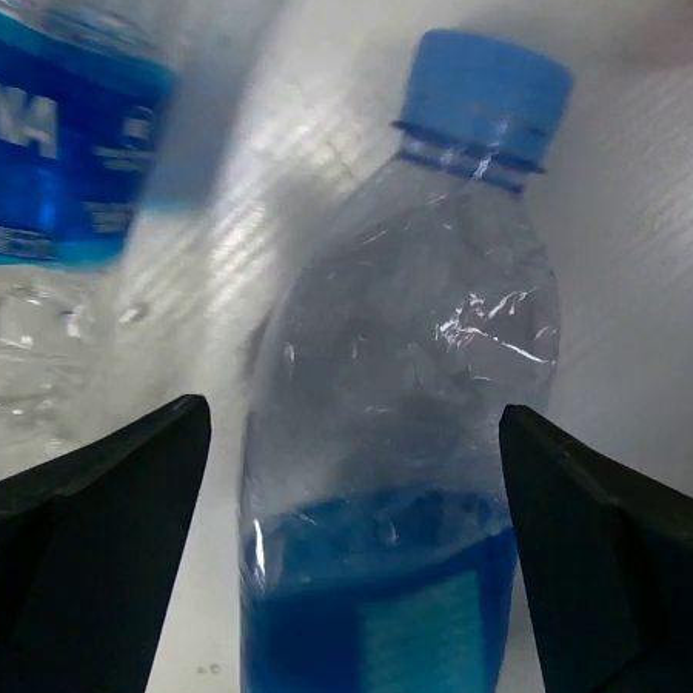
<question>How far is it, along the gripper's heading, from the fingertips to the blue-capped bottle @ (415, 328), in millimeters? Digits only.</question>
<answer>19</answer>
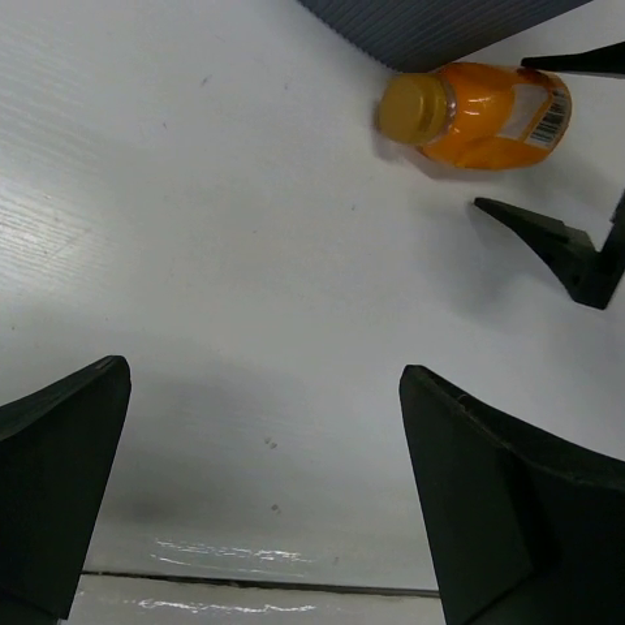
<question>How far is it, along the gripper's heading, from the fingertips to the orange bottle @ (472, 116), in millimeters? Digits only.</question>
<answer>200</answer>
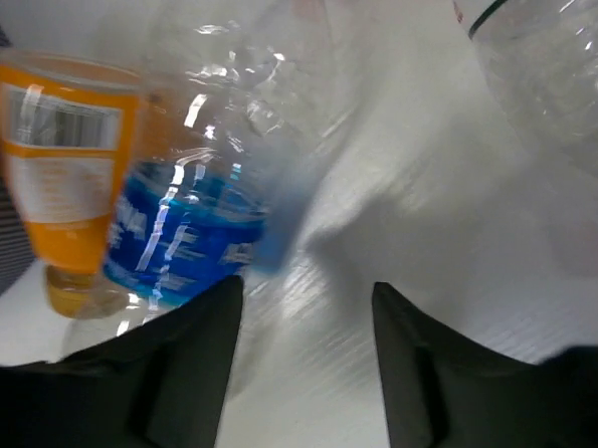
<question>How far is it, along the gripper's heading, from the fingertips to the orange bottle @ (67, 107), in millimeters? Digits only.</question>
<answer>40</answer>
